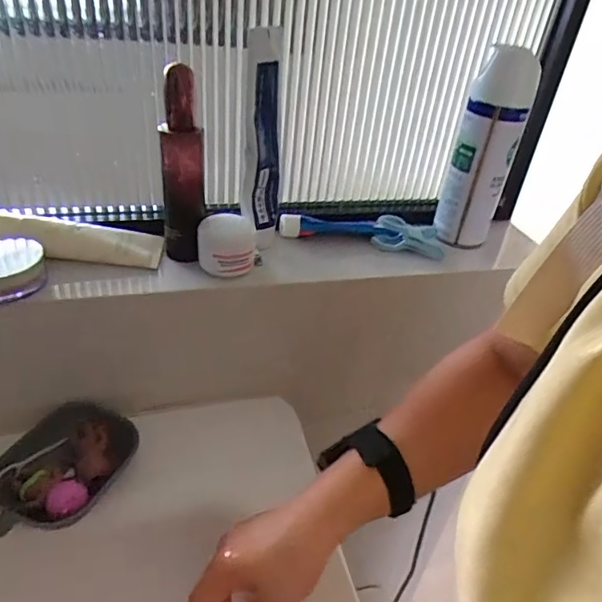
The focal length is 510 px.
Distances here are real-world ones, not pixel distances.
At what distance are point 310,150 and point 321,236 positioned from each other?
9.7 cm

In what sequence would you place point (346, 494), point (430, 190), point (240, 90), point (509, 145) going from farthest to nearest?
point (430, 190) > point (509, 145) > point (240, 90) > point (346, 494)

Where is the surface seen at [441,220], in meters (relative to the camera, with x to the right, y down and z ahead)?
(0.167, -0.095, 0.605)

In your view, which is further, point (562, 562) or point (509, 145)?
point (509, 145)

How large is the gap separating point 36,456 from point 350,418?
0.351 meters

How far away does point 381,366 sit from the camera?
2.024 ft

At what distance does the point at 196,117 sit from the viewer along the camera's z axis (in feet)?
1.560

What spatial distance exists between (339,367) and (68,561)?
0.341 m

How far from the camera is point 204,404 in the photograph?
1.888 feet

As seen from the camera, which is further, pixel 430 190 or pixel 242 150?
pixel 430 190

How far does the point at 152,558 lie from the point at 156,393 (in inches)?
6.51

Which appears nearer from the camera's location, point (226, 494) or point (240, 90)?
point (240, 90)

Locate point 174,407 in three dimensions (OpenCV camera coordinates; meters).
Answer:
(-0.139, 0.117, 0.563)

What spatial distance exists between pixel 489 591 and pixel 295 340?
36.8 centimetres

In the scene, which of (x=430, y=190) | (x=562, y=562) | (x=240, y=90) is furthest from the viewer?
(x=430, y=190)

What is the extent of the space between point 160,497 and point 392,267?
34.7 cm

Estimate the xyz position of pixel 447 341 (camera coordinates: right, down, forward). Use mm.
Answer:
(176, 48, 612)

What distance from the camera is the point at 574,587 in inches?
8.06

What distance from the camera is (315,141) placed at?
0.569 meters

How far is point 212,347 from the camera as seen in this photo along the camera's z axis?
542 millimetres

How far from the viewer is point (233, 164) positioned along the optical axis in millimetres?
552

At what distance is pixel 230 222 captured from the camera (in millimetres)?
512

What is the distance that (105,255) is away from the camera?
1.651 feet
